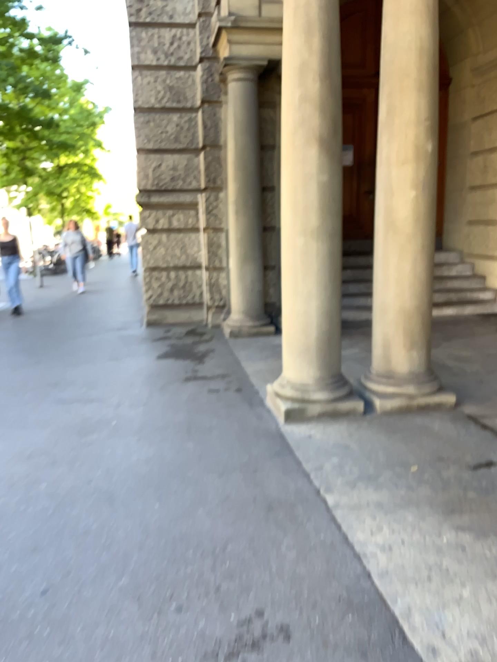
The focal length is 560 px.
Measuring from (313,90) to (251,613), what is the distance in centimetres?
301

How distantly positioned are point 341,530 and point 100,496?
1.25 meters

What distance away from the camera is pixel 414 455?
10.6ft

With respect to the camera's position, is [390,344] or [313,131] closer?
[313,131]

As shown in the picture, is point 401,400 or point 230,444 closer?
point 230,444

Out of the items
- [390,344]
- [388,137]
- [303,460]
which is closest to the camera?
[303,460]

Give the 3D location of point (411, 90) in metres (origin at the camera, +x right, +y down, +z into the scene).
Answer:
(1.06, -1.57, 3.66)

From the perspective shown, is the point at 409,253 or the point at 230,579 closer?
the point at 230,579

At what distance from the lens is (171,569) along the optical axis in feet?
7.43

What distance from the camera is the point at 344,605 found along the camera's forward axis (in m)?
2.00

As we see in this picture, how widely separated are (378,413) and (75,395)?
2.43m

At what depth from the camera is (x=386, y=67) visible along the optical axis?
3.71 meters

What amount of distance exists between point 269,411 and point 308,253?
117 centimetres

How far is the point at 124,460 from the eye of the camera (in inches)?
131

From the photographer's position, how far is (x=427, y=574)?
2148 millimetres

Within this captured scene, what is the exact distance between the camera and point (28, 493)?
2971 mm

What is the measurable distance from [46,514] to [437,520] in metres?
1.86

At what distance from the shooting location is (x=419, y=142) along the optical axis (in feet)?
12.2

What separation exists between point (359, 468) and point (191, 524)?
3.32ft

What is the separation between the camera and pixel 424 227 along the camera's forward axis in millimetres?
3787

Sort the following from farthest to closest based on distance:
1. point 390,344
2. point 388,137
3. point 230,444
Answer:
point 390,344 → point 388,137 → point 230,444

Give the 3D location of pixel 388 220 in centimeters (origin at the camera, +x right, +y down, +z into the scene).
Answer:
(96, -76, 386)

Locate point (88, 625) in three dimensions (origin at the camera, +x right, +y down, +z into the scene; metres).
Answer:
(-0.57, 1.05, 1.97)
